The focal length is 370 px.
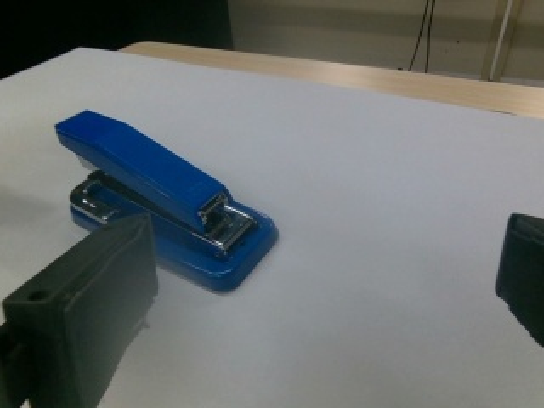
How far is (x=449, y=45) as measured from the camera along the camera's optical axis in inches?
48.36

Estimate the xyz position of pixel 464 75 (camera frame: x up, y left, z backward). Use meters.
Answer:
(0.455, -0.685, -1.267)

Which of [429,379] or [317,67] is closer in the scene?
[429,379]

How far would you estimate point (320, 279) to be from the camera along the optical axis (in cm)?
17.9

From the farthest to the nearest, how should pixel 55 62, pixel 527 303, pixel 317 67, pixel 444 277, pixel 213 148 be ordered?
pixel 55 62 → pixel 317 67 → pixel 213 148 → pixel 444 277 → pixel 527 303

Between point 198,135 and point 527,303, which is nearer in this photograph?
point 527,303

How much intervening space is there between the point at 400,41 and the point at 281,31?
0.47 m

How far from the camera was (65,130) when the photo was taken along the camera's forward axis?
0.689ft

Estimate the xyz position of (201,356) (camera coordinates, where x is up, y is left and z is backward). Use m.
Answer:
(-0.065, 0.030, -0.158)

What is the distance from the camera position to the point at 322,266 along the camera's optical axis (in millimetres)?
184

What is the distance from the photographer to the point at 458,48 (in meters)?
1.22

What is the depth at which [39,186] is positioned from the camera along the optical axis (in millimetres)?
277

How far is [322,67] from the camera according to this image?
43.3cm

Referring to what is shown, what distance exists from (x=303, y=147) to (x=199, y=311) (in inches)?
5.63

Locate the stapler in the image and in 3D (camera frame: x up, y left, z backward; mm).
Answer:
[165, 198], at (3, 51, -182)

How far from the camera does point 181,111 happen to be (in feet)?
1.12

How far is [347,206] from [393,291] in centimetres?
6.2

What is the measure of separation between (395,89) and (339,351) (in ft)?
0.97
